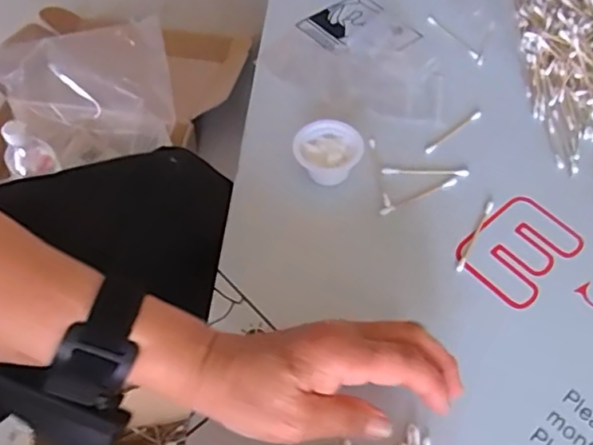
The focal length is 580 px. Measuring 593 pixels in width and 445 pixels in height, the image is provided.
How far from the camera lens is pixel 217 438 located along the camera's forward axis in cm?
35.9

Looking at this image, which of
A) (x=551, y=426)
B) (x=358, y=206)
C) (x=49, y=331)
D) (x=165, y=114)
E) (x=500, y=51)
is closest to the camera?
(x=49, y=331)

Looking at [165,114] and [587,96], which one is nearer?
[587,96]

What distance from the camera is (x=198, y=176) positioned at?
464mm

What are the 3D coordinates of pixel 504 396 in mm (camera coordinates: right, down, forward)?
(138, 116, 366)

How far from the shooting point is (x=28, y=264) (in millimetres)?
300

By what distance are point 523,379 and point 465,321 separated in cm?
5.6

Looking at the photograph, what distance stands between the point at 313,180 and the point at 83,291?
214 millimetres

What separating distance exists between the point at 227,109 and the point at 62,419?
1007 millimetres

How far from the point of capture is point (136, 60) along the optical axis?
1.080m

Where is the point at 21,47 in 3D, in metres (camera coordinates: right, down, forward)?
(-0.452, -0.291, 1.055)

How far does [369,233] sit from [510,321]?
12.3 centimetres

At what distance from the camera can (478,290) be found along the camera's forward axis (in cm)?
41.4

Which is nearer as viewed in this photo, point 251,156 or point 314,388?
point 314,388

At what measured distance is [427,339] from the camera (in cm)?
31.9

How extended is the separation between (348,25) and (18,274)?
410 millimetres

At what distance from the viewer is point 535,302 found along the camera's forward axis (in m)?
0.405

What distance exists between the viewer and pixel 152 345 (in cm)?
30.8

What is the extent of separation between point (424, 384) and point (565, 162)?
0.274m

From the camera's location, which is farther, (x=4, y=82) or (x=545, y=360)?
(x=4, y=82)

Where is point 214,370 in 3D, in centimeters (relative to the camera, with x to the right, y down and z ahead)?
(-4.1, 7.6, 30.4)

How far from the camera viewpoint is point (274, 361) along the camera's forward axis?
29.7 centimetres

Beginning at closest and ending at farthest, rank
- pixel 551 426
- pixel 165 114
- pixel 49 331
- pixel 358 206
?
1. pixel 49 331
2. pixel 551 426
3. pixel 358 206
4. pixel 165 114
